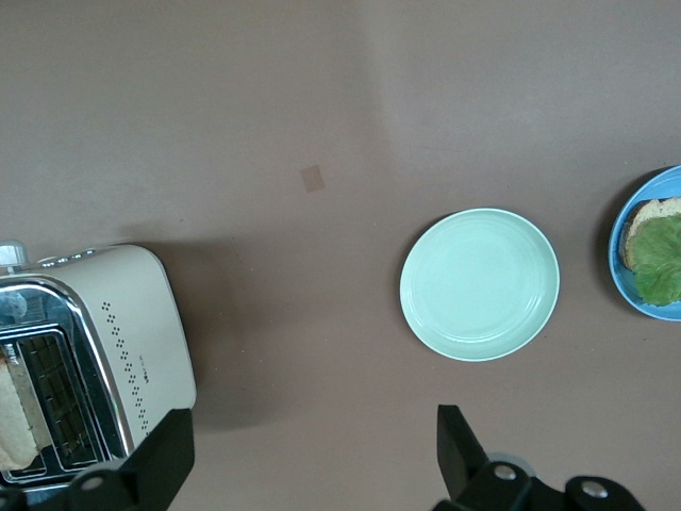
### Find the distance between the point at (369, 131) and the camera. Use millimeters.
499 mm.

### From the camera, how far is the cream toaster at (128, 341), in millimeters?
420 mm.

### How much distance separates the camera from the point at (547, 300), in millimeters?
525 mm.

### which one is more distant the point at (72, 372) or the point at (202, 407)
The point at (202, 407).

